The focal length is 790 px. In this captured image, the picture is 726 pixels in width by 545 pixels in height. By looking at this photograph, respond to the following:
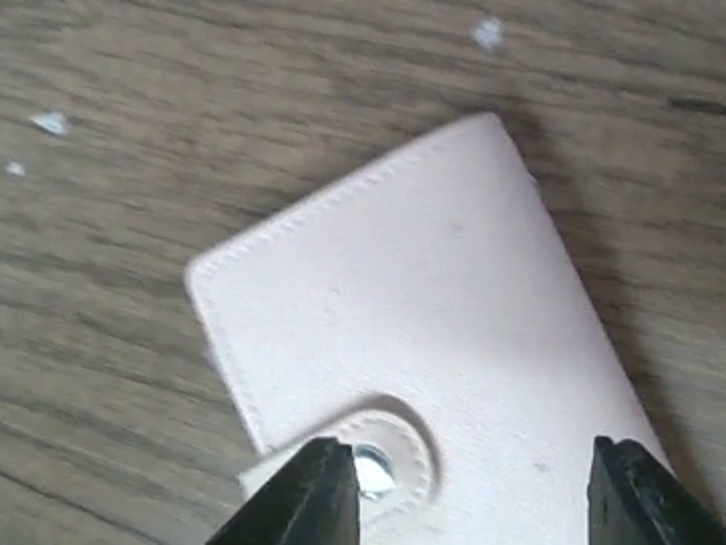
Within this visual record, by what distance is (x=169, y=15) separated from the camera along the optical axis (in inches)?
7.43

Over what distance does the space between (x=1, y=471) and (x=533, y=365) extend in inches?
5.98

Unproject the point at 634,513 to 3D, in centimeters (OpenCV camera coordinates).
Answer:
(2.7, 2.4, 7.6)

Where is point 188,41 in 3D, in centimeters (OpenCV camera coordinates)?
(-4.1, -5.5, 18.7)

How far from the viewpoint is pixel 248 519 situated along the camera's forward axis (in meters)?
0.075

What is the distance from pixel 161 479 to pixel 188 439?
13 millimetres

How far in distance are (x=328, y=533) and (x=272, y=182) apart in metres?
0.103

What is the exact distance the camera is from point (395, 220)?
148 millimetres

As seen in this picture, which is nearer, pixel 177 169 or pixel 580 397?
pixel 580 397

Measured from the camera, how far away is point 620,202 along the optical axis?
0.147 meters

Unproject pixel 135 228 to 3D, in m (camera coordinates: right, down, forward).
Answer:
(-0.054, -0.011, 0.197)

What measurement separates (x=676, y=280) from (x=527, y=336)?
0.031 meters

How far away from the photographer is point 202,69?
0.186m

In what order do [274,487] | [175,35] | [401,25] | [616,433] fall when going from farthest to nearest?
1. [175,35]
2. [401,25]
3. [616,433]
4. [274,487]

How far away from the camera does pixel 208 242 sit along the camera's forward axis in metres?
0.188

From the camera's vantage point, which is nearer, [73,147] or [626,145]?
[626,145]

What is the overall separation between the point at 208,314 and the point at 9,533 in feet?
0.325

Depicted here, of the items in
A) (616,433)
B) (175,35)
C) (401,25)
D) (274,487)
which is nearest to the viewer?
(274,487)

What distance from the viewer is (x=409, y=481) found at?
0.148 meters

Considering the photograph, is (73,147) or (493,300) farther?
(73,147)

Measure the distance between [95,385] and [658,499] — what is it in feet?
0.528

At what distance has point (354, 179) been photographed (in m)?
0.152

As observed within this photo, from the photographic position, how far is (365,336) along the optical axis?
0.152 metres
